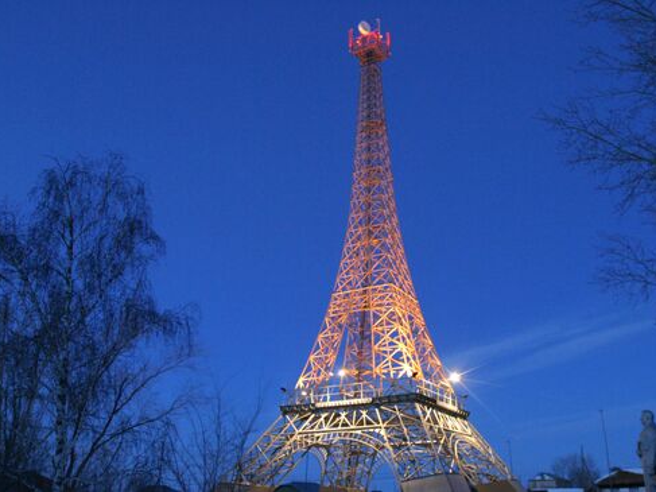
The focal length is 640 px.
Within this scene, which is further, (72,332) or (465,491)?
(465,491)

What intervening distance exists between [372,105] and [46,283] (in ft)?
141

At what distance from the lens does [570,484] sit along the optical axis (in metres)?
72.5

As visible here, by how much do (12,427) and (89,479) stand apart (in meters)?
2.27

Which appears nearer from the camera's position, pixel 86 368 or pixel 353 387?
pixel 86 368

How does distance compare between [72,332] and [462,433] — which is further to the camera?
[462,433]

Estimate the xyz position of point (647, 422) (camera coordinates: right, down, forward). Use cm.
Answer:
(565, 312, 1104)

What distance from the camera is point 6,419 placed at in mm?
13692

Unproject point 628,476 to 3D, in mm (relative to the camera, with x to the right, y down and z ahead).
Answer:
(20419, 15655, 42465)

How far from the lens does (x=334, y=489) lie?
35.3 metres

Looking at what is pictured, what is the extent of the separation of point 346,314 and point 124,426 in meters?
32.5

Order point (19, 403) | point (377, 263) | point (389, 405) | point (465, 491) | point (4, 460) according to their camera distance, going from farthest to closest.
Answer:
point (377, 263)
point (389, 405)
point (465, 491)
point (19, 403)
point (4, 460)

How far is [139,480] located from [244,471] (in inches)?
983

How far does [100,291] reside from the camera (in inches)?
556

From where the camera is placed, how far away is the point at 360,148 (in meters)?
52.7

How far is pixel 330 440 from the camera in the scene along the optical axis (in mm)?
40694

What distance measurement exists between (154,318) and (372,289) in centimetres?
3336

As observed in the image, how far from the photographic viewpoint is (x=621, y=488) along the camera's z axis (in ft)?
144

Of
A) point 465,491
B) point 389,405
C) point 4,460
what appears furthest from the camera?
point 389,405

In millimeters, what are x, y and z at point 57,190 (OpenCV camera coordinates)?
(-5953, -1221, 14573)

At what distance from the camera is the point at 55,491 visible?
1204cm

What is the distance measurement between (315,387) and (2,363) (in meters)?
30.9

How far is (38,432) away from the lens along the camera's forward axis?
1641 centimetres
